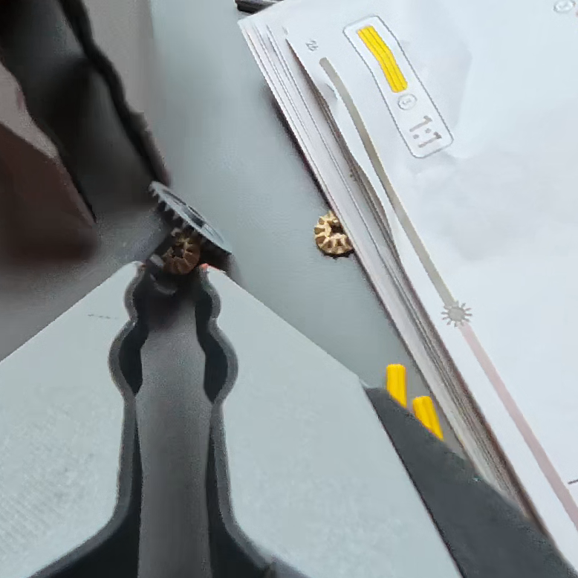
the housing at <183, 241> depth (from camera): 0.168 m
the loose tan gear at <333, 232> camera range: 0.171 m
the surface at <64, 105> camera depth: 0.207 m
